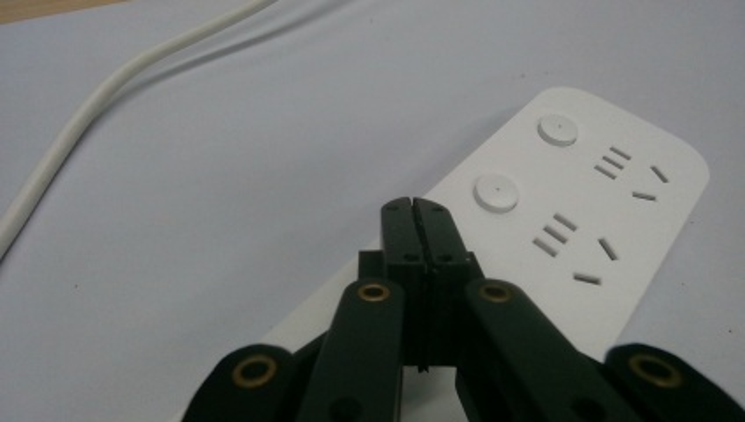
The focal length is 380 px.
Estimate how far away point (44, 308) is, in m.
0.13
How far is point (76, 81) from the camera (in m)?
0.20
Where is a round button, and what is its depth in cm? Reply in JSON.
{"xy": [498, 190], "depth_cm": 12.5}
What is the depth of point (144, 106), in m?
0.19
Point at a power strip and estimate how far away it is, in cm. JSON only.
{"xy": [607, 211], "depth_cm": 12.4}
